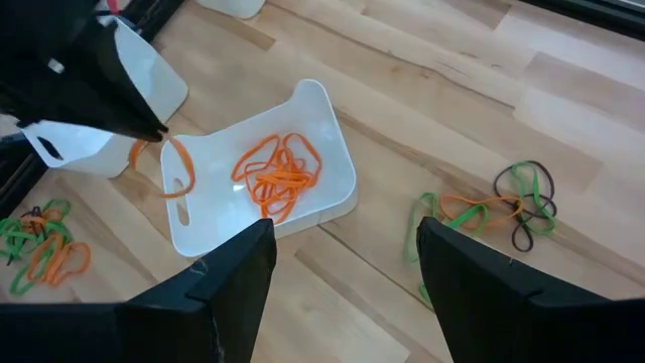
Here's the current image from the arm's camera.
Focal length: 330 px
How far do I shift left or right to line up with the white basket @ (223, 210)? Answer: Left by 0.134 m
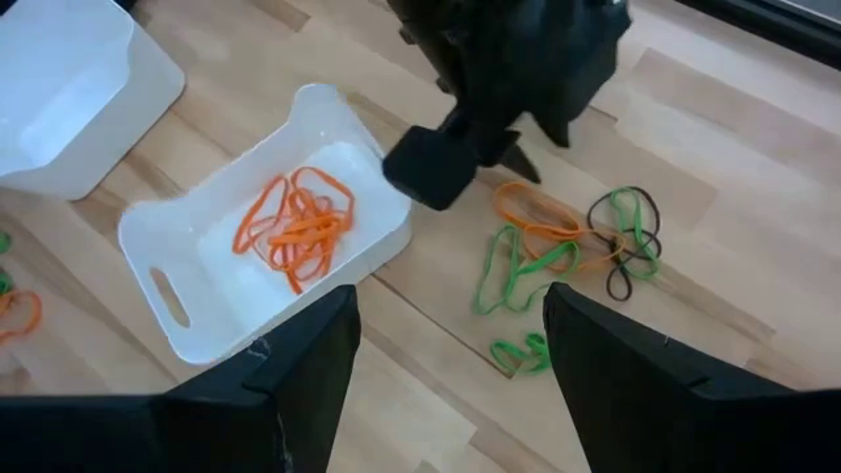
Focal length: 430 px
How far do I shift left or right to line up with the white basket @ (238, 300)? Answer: Left by 0.172 m
